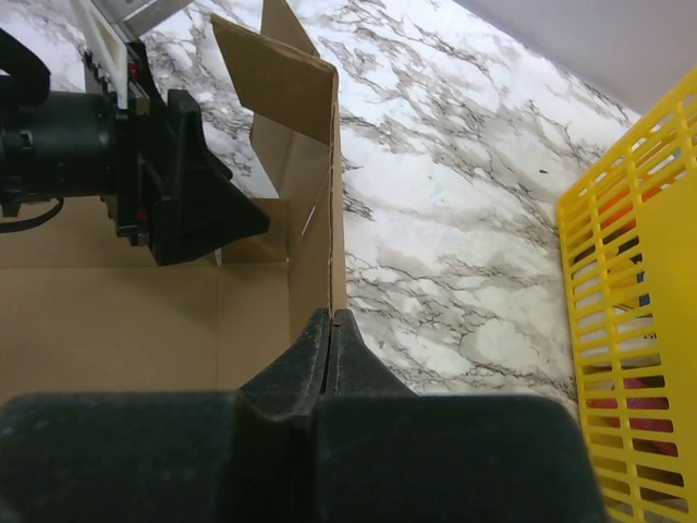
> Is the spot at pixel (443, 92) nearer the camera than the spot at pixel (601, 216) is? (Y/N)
N
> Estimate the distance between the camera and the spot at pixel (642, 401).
Relative to the camera, the spot at pixel (642, 401) sits at a depth of 31.5 cm.
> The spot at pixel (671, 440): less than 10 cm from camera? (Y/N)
N
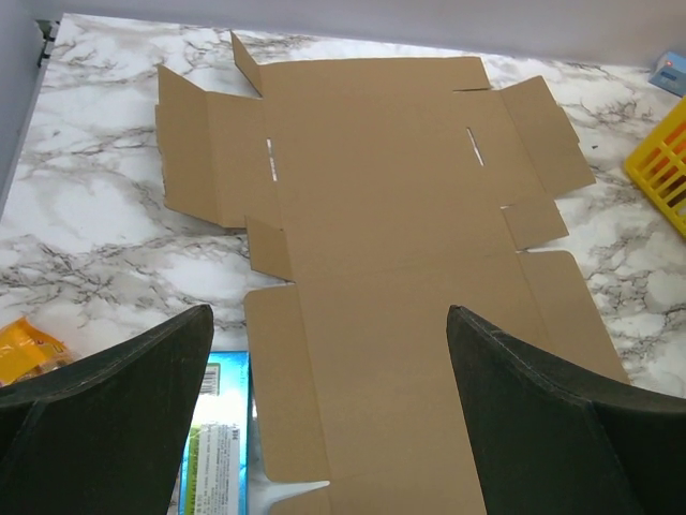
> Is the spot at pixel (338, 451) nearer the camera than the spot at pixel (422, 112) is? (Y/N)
Y
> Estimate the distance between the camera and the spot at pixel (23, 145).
Relative to the camera, the spot at pixel (23, 145) sits at a depth of 43.8 cm.
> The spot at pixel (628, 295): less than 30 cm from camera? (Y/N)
N
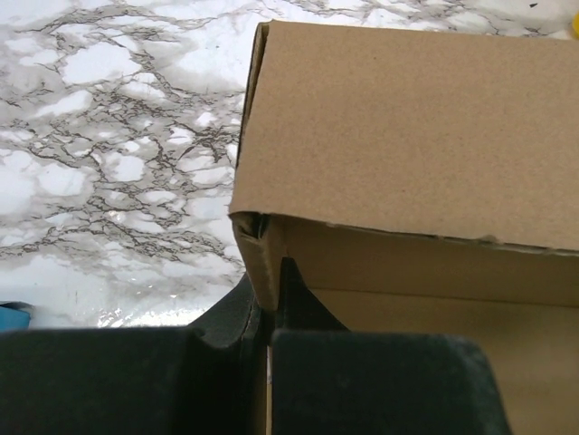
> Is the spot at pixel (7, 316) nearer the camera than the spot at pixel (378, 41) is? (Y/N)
N
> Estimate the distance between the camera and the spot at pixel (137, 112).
Relative to the camera, the spot at pixel (137, 112) sits at a depth of 27.1 cm.
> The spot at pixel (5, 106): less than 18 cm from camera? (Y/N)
N
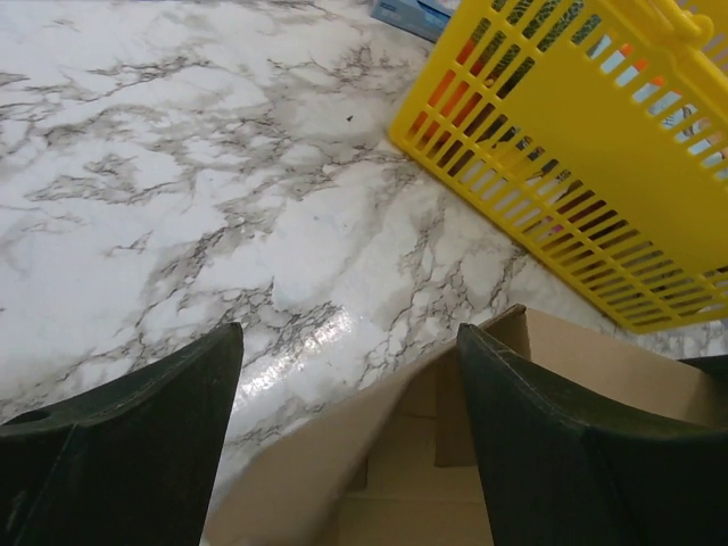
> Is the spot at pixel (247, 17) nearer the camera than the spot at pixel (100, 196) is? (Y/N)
N
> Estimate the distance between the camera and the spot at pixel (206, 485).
Relative to the camera, the spot at pixel (206, 485) sits at a depth of 11.6 cm.
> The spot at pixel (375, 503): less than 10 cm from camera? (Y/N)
N
